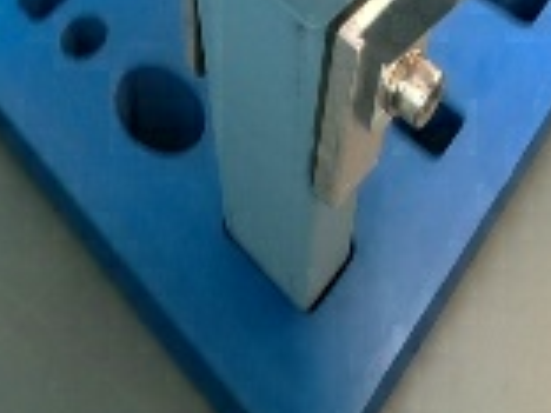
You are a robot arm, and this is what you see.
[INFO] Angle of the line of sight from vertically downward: 34 deg
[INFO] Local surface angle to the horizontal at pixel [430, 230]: 1 deg
